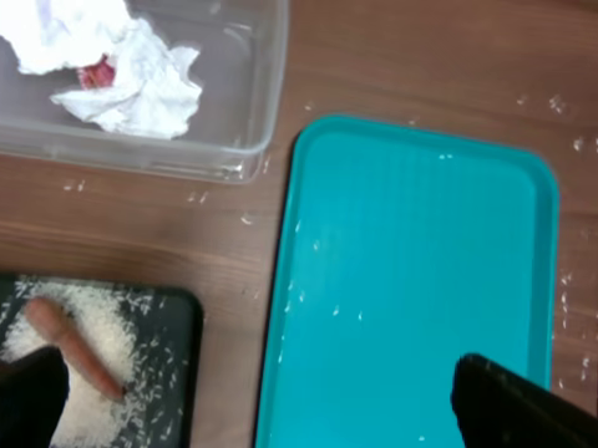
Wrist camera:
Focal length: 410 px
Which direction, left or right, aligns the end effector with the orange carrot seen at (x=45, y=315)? left
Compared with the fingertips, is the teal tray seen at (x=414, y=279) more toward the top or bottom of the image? top
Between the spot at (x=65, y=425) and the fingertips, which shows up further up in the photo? the fingertips
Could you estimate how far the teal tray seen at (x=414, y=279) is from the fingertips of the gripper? 371 millimetres
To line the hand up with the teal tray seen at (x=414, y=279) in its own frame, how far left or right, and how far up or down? 162 millimetres to the right, 167 millimetres down
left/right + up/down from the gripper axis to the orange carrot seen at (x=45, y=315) 188 millimetres to the left, 154 millimetres down
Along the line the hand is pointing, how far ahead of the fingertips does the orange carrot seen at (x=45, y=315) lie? 210 millimetres
